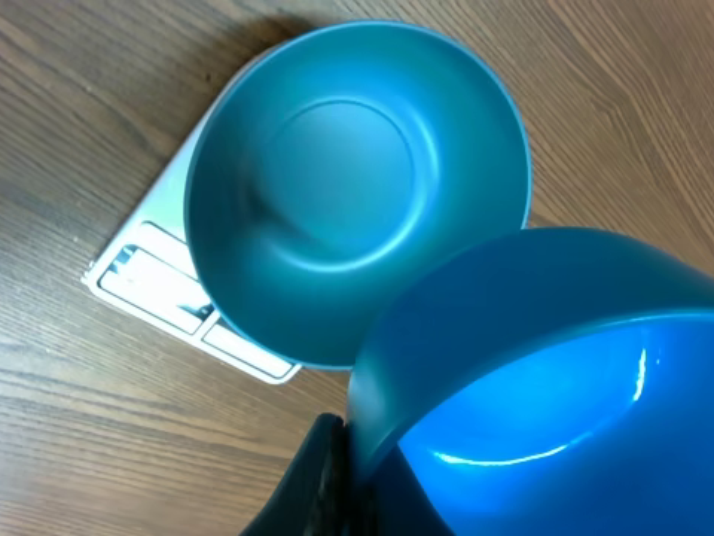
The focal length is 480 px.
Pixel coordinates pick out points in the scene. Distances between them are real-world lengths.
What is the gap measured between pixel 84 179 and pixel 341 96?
6.10 inches

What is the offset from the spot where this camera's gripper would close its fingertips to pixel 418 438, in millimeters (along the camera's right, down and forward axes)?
(16, 9, 26)

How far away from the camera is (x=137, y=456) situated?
363 mm

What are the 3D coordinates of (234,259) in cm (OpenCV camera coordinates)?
(-6.5, -0.4, 25.5)

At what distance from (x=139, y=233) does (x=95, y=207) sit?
0.03 metres

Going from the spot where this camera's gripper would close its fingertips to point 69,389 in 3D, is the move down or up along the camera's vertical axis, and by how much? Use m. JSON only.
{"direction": "down", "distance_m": 0.048}

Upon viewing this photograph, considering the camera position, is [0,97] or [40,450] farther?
[40,450]

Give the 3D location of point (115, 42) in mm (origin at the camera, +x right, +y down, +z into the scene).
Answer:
(-128, -120, 255)

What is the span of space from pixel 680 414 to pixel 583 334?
6.1cm

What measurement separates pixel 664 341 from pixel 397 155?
201 mm

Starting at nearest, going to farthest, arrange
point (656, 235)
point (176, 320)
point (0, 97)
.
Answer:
point (0, 97), point (176, 320), point (656, 235)

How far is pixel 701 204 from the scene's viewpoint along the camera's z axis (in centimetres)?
43.2

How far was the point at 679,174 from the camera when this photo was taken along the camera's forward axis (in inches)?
16.10

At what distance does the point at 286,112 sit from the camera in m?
0.25

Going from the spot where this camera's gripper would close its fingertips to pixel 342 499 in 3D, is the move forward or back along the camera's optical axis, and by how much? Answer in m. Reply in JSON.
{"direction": "back", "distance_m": 0.021}

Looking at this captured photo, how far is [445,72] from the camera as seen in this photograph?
0.23 metres

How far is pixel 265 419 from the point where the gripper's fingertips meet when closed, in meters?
0.31

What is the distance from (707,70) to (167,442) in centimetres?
50.8

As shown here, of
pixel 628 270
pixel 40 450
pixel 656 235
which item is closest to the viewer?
pixel 628 270

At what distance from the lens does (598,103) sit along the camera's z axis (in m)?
0.36

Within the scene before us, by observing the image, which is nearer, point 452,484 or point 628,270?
point 628,270

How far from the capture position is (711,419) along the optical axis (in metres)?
0.10

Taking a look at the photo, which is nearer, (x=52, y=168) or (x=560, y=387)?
(x=560, y=387)

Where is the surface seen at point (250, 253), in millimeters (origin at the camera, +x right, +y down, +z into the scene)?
(-59, -8, 270)

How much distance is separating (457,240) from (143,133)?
192 millimetres

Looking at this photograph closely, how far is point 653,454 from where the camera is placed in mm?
110

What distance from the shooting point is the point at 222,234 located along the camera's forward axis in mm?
246
